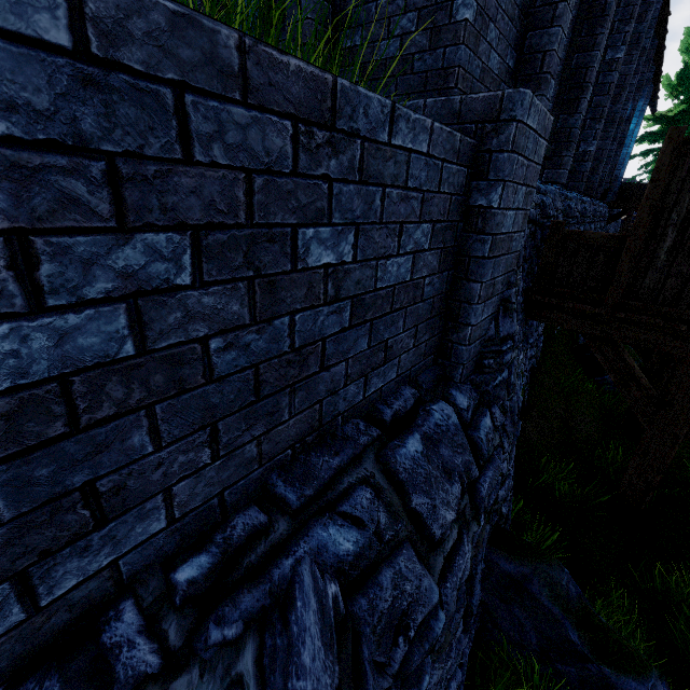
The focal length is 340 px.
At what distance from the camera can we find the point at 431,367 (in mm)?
3182

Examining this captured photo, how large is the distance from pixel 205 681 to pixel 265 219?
1.62 metres

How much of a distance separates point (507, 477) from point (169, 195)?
414 cm

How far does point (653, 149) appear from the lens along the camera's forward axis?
1958cm

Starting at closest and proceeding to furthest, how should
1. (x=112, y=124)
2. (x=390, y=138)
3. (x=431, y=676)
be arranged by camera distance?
(x=112, y=124) < (x=390, y=138) < (x=431, y=676)

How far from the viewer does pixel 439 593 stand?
227cm

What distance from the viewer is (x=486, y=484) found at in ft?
9.73

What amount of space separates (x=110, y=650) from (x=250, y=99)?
1886 millimetres

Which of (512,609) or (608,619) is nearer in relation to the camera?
(512,609)

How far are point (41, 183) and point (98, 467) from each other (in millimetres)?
819

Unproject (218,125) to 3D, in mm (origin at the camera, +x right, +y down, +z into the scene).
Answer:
(-392, -679, 1067)

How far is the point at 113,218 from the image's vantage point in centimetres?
93

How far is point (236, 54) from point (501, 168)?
2088 mm

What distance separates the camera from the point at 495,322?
3.42 metres

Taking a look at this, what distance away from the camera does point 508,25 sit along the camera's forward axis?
4.17 m

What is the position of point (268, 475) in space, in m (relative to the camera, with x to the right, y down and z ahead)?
(-0.39, 0.68, 1.78)

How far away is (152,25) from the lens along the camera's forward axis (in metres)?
0.87

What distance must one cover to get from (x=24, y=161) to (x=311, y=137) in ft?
3.02

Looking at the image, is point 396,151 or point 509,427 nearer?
point 396,151

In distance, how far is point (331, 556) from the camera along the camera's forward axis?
164cm

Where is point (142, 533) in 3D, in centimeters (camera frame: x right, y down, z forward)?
(-76, 70, 129)

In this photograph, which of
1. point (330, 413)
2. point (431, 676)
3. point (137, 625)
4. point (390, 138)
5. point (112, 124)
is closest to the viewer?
point (112, 124)

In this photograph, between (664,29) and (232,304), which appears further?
(664,29)
